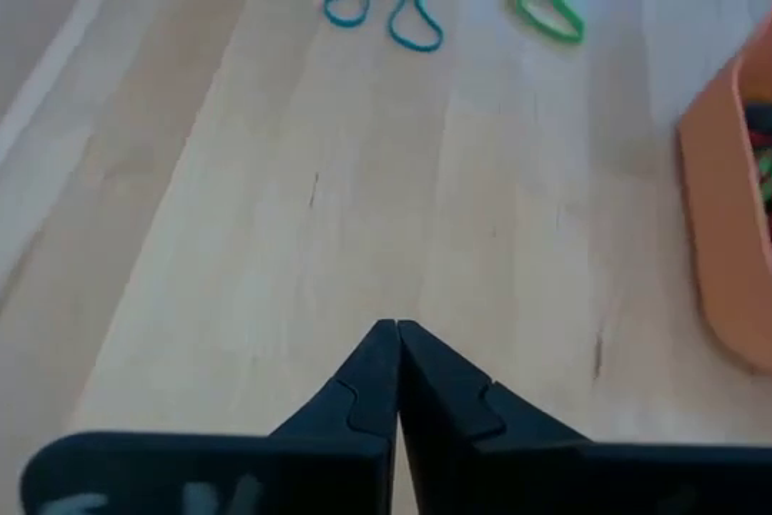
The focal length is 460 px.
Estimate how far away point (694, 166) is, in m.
0.277
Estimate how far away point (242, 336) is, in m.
0.215
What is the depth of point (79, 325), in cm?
20.6
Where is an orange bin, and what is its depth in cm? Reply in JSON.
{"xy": [744, 285], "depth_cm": 22.3}
